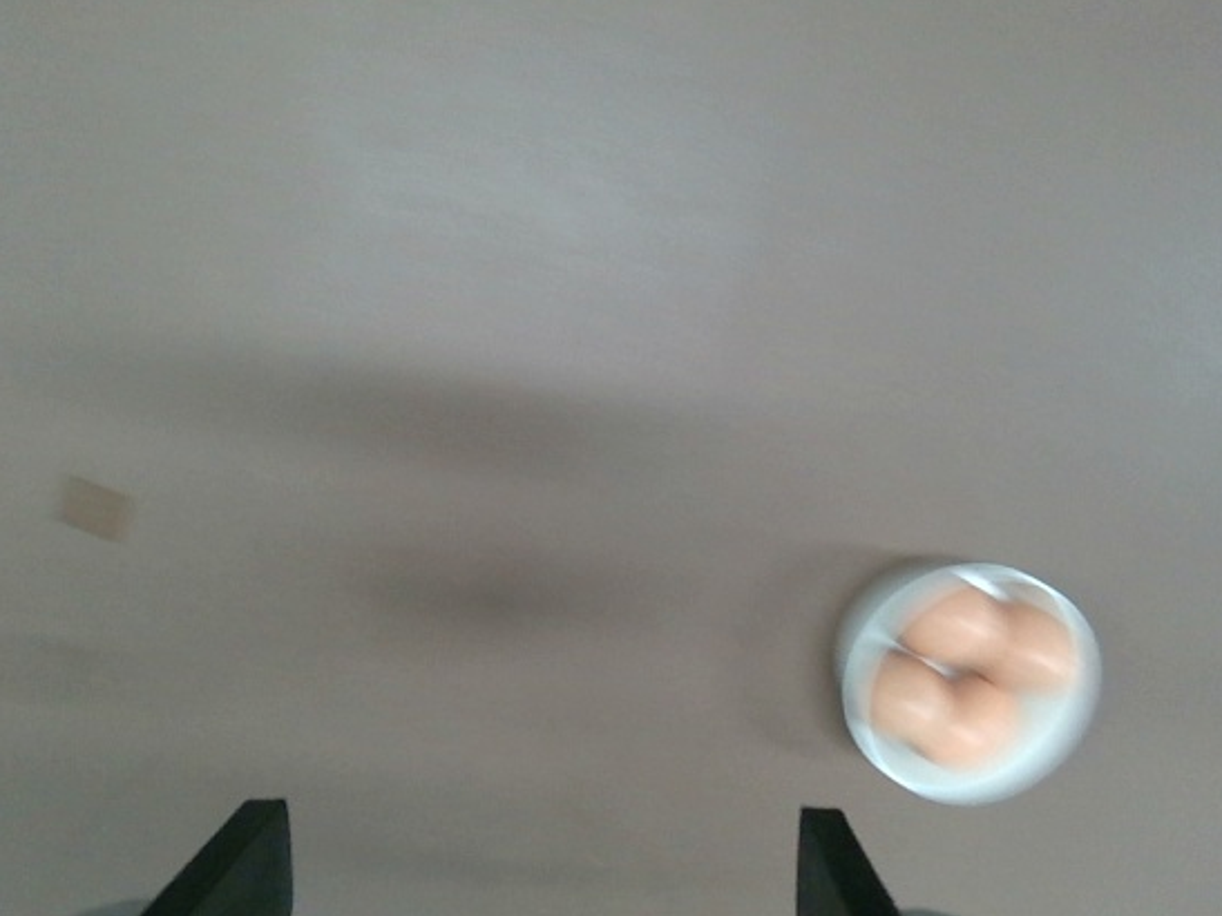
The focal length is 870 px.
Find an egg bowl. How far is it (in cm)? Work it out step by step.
Position in the image: (1053, 718)
Edge pixels: (968, 564), (968, 803)
Apparent size = 803 - 564 = 239 px
Actual size ≈ 12.2 cm
Distance from the camera = focal length × actual size / apparent size = 870 × 12.2 / 239 = 44.4 cm
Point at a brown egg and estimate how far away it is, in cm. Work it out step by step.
Position in the image: (957, 628)
Edge pixels: (926, 607), (996, 654)
Apparent size = √((996 - 926)² + (654 - 607)²) = 84 px
Actual size ≈ 4.1 cm
Distance from the camera = focal length × actual size / apparent size = 870 × 4.1 / 84 = 42.5 cm
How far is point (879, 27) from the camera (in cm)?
38.2
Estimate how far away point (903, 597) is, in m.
0.408
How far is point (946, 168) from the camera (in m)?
0.400
